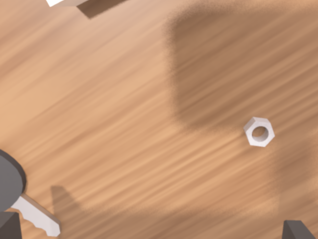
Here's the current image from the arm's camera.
<question>Move the end effector until it points at the nut — how far in each direction, sideways and vertical?</question>
<answer>4.1 cm right and 2.4 cm up</answer>
<question>In this picture, the key is left of the gripper or right?</question>
<answer>Left</answer>
<question>With 4 cm more along my pointing direction, would I still be short of the key?</question>
<answer>No</answer>
<question>Moving forward 7 cm along where it's aimed, does the hand stay short of the nut?</question>
<answer>No</answer>
